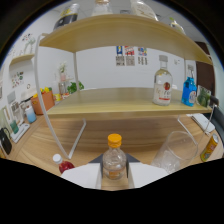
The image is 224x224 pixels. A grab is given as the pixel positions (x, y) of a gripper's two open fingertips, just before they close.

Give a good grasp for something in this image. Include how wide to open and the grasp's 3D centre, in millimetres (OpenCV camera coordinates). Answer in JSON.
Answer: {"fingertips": [[57, 171], [70, 160]], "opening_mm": 42, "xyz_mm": [-99, 109, 132]}

